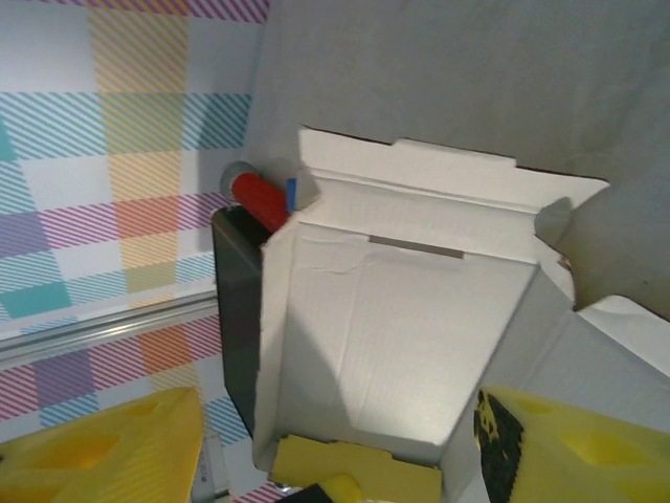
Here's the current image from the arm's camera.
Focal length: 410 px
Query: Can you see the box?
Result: Yes
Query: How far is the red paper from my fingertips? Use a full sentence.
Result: I can't see the red paper here.
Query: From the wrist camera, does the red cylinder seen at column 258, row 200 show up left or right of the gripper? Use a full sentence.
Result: To reach the red cylinder seen at column 258, row 200, the hand has to go left.
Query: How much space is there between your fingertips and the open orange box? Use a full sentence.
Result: I'd need a view that shows the open orange box, and this one doesn't.
